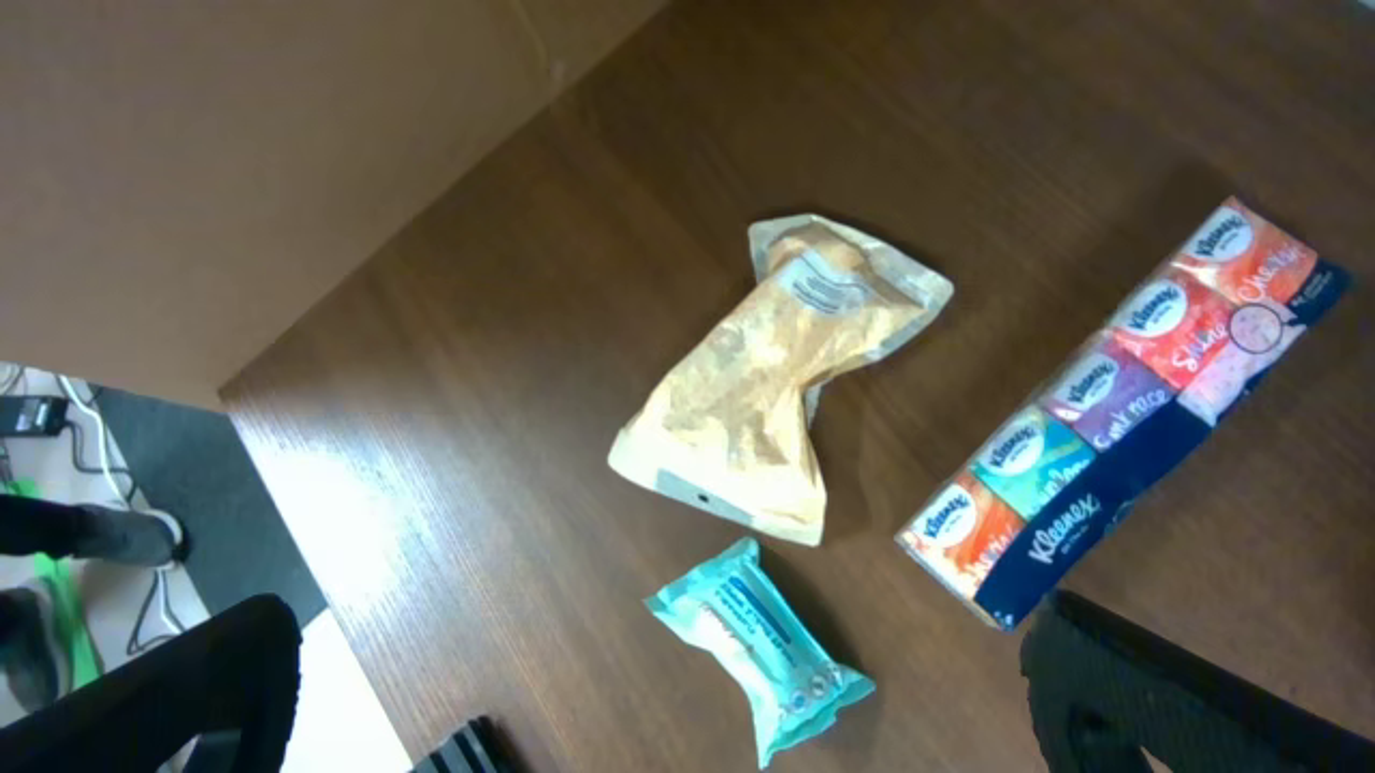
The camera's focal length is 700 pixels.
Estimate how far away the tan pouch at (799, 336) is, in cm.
47.7
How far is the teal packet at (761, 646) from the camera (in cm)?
39.2
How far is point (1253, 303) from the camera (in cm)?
36.7
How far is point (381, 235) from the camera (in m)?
0.57
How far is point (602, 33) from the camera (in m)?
0.56
